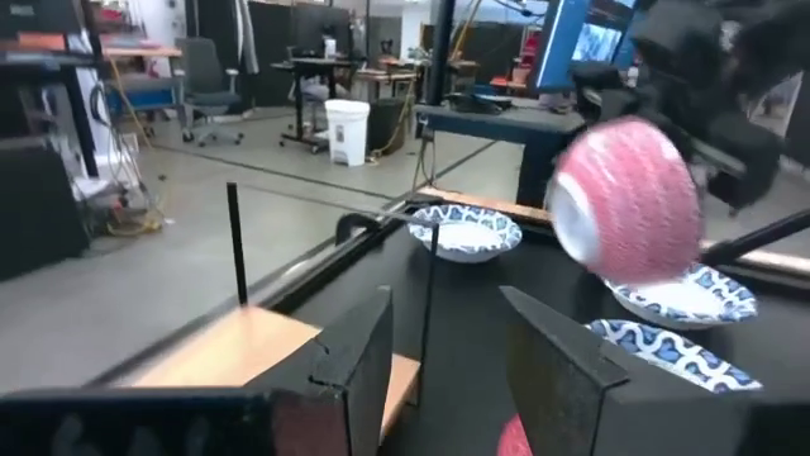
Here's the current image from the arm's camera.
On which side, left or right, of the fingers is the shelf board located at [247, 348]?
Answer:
left
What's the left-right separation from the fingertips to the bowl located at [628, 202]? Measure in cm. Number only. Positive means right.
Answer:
12
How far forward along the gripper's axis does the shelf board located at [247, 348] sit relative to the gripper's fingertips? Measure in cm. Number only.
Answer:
22
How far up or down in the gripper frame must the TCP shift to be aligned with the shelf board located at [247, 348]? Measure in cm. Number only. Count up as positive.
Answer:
-17
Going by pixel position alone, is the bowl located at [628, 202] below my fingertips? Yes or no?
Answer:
no
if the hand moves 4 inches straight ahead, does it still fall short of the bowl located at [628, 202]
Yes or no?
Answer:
yes
